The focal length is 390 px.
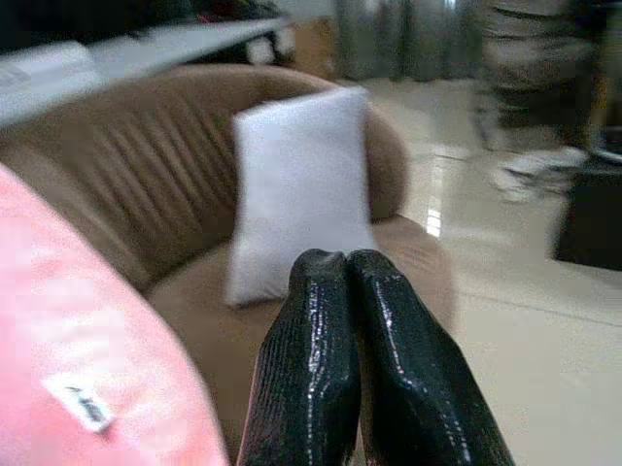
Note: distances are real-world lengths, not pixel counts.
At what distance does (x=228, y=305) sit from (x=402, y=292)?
66.6cm

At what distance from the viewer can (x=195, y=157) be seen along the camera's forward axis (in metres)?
0.83

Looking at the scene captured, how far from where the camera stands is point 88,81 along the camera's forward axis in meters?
0.98

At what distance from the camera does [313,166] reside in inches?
27.55

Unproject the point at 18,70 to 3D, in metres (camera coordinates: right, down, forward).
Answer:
(-0.773, -0.423, 1.049)

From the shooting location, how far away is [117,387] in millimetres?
211

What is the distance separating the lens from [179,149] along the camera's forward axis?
817 mm

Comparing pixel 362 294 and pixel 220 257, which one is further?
pixel 220 257

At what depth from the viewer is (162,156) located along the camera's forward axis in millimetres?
800

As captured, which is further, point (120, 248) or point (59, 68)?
point (59, 68)

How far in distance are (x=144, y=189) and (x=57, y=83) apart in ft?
1.62

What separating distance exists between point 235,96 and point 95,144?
302 mm

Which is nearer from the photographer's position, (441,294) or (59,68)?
(441,294)

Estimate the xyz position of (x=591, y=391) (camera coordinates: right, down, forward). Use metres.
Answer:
(0.622, 0.359, 0.865)

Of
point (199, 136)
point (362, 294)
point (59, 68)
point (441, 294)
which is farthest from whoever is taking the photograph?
point (59, 68)

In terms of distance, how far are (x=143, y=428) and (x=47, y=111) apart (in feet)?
2.49

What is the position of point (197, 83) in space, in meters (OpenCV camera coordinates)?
(-0.243, -0.316, 0.856)

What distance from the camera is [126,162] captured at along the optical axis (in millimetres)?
762

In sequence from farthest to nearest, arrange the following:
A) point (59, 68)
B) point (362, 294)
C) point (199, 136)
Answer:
point (59, 68), point (199, 136), point (362, 294)

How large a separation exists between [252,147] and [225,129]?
0.471 feet

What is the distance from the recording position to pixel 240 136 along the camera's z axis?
0.79 meters

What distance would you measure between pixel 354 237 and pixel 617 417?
2.296 ft

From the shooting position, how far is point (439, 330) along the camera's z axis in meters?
0.07
